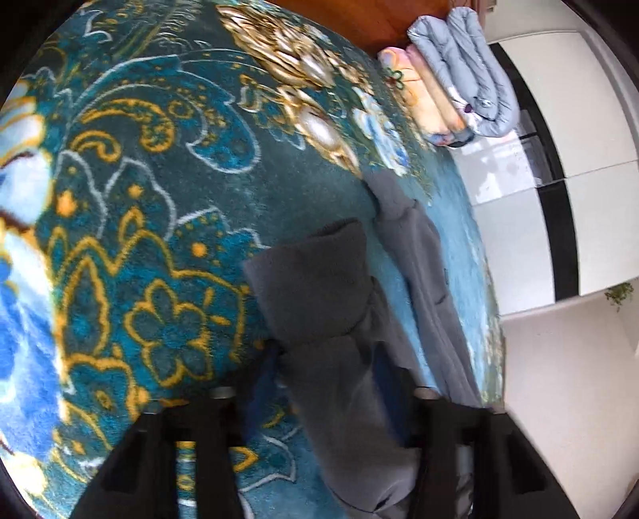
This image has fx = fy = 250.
### What is the true 3D distance from the spot at (x=256, y=371) to the teal floral blanket at (x=160, y=200) in m? Digits only.
0.086

### farther from camera: the teal floral blanket at (x=160, y=200) or the grey trouser leg at (x=320, y=288)?
grey trouser leg

### Guess how far the spot at (x=314, y=465) is from the lens. In m, please. Digits only.
0.116

### Distance between the spot at (x=528, y=339) and the spot at (x=314, y=465) please
In m, please. Digits only.
3.502

### Of the spot at (x=177, y=167) and the spot at (x=528, y=339), which one is farther from the camera?
spot at (x=528, y=339)

